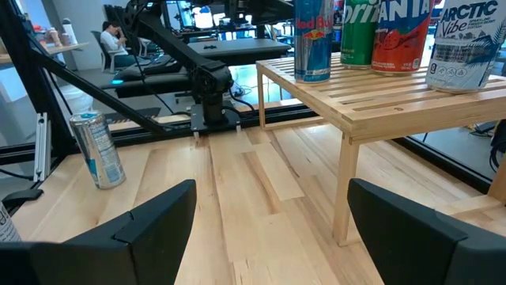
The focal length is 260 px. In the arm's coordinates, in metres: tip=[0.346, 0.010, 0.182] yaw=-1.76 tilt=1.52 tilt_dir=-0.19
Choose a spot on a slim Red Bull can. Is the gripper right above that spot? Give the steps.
Slim Red Bull can: at (311, 64)
Going straight down, the gripper lands: below the image
Offset right in the image ≈ 0.077 m
Offset up in the image ≈ 0.274 m
Image right, in the arm's axes = (cos(yaw), sin(yaw)) = (cos(-1.76), sin(-1.76)) = (-0.188, -0.982)
Image up, in the arm's axes = (-sin(yaw), cos(yaw)) = (0.982, -0.188)
Move = offset right × image right + offset up × image up = 0.077 × (-0.188, -0.982) + 0.274 × (0.982, -0.188) = (0.255, -0.127) m
Target = tip + move = (0.346, 0.010) + (0.255, -0.127) = (0.601, -0.117) m
Distance to move = √(0.255² + (-0.127)²) = 0.285 m
Lined up (within 0.02 m)? 0.285 ≥ 0.02, so no
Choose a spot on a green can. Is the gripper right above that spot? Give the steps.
Green can: at (353, 58)
Going straight down, the gripper lands: below the image
Offset right in the image ≈ 0.162 m
Offset up in the image ≈ 0.348 m
Image right, in the arm's axes = (cos(yaw), sin(yaw)) = (cos(-1.76), sin(-1.76)) = (-0.188, -0.982)
Image up, in the arm's axes = (-sin(yaw), cos(yaw)) = (0.982, -0.188)
Move = offset right × image right + offset up × image up = 0.162 × (-0.188, -0.982) + 0.348 × (0.982, -0.188) = (0.311, -0.225) m
Target = tip + move = (0.346, 0.010) + (0.311, -0.225) = (0.657, -0.215) m
Distance to move = √(0.311² + (-0.225)²) = 0.384 m
Lined up (within 0.02 m)? 0.384 ≥ 0.02, so no
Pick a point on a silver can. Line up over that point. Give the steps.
Silver can: at (90, 127)
Going straight down, the gripper lands: below the image
Offset right in the image ≈ -0.273 m
Offset up in the image ≈ 0.294 m
Image right, in the arm's axes = (cos(yaw), sin(yaw)) = (cos(-1.76), sin(-1.76)) = (-0.188, -0.982)
Image up, in the arm's axes = (-sin(yaw), cos(yaw)) = (0.982, -0.188)
Move = offset right × image right + offset up × image up = -0.273 × (-0.188, -0.982) + 0.294 × (0.982, -0.188) = (0.340, 0.213) m
Target = tip + move = (0.346, 0.010) + (0.340, 0.213) = (0.686, 0.223) m
Distance to move = √(0.340² + 0.213²) = 0.401 m
Lined up already (within 0.02 m)? 0.401 ≥ 0.02, so no
